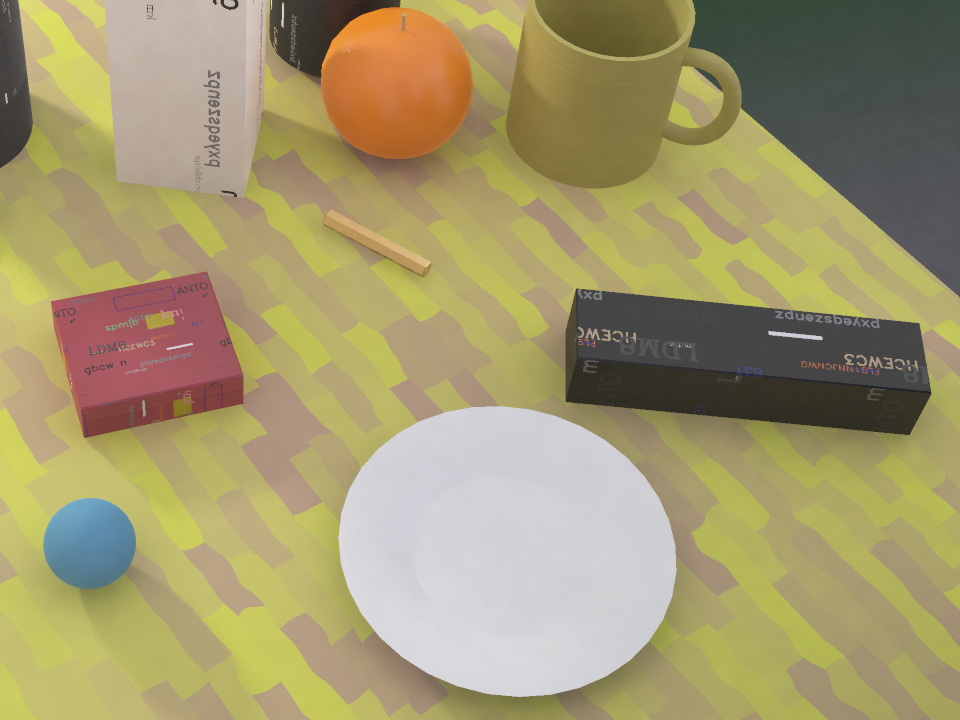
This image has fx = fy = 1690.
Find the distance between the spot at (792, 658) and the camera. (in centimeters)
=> 77.3 cm
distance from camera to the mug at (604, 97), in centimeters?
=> 89.2 cm
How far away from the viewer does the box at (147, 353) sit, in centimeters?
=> 80.8 cm
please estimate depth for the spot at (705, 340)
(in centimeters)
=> 83.7 cm
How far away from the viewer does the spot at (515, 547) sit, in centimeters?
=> 78.8 cm
